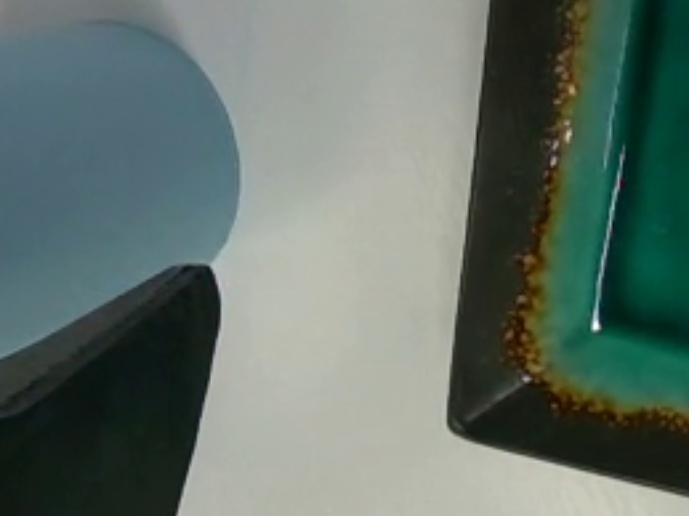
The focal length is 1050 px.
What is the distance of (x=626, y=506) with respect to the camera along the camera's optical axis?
1.157 ft

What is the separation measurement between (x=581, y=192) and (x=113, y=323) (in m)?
0.21

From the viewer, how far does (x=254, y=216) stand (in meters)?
0.39

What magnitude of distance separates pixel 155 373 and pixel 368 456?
27.1 cm

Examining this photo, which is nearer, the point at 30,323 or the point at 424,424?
the point at 30,323

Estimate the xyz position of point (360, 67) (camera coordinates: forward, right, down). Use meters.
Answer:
(0.354, 0.006, -0.065)

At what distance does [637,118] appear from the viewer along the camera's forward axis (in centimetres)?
30.4

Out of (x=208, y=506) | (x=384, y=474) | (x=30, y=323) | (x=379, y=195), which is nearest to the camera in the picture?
(x=30, y=323)

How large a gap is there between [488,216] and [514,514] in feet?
0.38

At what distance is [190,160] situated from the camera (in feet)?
1.18

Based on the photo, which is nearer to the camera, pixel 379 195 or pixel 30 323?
pixel 30 323

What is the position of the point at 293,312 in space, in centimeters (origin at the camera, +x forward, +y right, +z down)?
(39.3, -1.7, 1.9)

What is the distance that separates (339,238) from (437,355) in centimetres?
5.4

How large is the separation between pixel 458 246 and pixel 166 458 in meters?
0.23

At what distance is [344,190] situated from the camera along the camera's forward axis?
0.37 meters

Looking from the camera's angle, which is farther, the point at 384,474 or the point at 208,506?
the point at 208,506

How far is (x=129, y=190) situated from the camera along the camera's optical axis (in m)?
0.33

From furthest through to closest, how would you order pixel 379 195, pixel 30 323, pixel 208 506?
pixel 208 506, pixel 379 195, pixel 30 323

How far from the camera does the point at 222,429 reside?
1.385 ft

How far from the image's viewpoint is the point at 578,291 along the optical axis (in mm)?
325

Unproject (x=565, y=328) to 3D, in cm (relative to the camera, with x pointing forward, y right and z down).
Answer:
(32.9, 7.0, 2.2)

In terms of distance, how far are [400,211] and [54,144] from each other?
11.3cm

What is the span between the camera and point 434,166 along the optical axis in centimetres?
35.1
